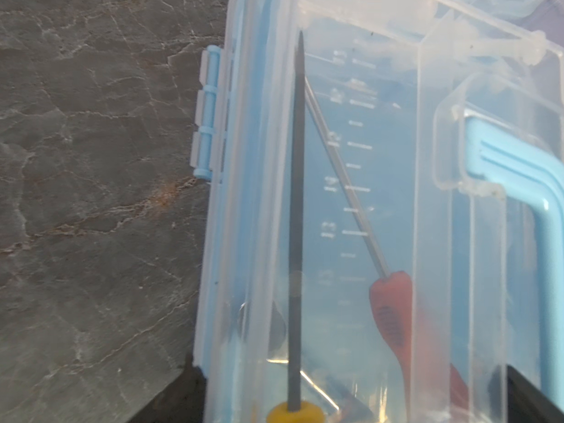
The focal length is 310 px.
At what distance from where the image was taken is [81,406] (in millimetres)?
173

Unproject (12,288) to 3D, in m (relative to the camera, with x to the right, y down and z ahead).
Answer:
(-0.125, 0.035, 0.174)

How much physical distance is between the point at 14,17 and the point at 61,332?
152mm

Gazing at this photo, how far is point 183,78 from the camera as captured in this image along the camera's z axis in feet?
0.640

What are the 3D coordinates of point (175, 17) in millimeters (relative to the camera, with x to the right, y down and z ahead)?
(-61, -108, 198)

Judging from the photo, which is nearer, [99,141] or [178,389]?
[178,389]

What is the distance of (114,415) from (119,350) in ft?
0.097

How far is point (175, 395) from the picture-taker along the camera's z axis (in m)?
0.088

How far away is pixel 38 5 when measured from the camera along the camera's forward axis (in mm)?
188

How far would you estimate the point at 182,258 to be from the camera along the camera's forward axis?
0.186 m

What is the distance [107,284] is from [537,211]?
19.7 centimetres

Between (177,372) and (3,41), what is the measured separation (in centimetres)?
18.1

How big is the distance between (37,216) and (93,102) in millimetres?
61

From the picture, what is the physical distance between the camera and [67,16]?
18.9 cm

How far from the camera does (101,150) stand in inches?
7.29

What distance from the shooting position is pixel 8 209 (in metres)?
0.177

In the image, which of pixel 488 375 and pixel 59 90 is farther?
pixel 59 90

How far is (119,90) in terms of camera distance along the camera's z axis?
0.622 ft

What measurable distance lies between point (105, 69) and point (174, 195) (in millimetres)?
73

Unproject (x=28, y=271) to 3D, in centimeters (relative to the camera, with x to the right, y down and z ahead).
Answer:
(-12.0, 2.7, 17.5)

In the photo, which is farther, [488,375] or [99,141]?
[99,141]
